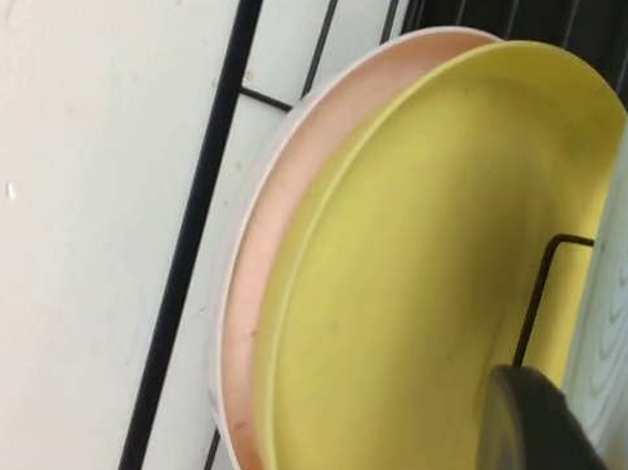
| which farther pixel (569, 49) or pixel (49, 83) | pixel (569, 49) |
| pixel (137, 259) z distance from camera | 365 millimeters |
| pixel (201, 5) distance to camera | 364 millimeters |
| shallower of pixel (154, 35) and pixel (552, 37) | pixel (154, 35) |
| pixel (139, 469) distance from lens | 384 millimeters |
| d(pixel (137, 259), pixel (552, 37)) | 235 millimeters |
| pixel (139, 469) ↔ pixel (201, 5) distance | 228 millimeters |
